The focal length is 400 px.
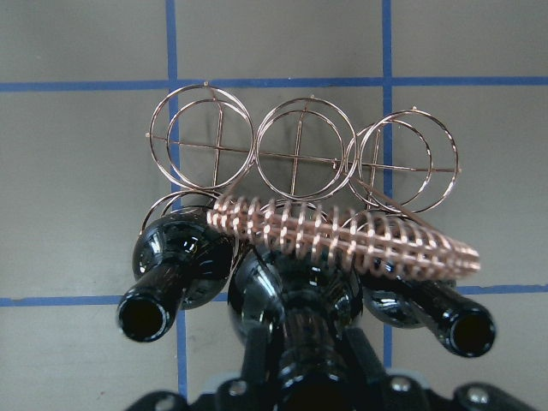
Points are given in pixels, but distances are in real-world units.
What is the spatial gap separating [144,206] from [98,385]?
212 millimetres

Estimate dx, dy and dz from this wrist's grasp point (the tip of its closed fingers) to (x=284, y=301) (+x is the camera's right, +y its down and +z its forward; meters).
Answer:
(-0.008, -0.016, 0.014)

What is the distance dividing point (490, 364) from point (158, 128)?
0.465m

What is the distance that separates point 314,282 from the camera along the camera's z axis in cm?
18.8

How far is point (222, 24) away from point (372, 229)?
342 millimetres

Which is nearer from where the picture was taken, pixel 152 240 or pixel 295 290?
pixel 295 290

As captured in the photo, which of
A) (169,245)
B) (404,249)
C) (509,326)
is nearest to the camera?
(404,249)

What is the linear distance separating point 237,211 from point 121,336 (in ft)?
1.125

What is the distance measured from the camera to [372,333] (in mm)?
457

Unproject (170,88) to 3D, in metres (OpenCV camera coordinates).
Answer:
(-0.114, -0.127, 0.432)

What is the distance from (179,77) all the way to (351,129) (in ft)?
0.641

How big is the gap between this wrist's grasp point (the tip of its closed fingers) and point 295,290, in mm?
28

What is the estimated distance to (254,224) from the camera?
0.177 m

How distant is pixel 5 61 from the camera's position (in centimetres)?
42.6

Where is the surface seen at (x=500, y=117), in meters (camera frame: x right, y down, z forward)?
(0.251, -0.098, 0.443)

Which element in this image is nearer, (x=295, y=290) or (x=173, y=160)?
(x=295, y=290)

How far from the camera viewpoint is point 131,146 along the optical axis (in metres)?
0.436

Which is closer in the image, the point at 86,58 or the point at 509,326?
the point at 86,58

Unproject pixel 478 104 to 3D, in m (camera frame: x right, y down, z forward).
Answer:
(0.225, -0.113, 0.442)

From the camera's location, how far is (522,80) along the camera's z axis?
44.1 centimetres

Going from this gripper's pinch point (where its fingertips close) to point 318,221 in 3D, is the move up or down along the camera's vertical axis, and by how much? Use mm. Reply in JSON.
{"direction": "up", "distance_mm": 51}

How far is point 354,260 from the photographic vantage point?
0.177 metres

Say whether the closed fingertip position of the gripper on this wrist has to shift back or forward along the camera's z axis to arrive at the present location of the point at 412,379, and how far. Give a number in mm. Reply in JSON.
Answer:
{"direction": "back", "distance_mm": 45}

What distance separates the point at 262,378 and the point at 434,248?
9.6cm

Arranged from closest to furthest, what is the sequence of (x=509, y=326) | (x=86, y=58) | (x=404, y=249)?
1. (x=404, y=249)
2. (x=86, y=58)
3. (x=509, y=326)

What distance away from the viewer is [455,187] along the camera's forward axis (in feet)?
1.470

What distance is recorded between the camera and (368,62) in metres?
0.436
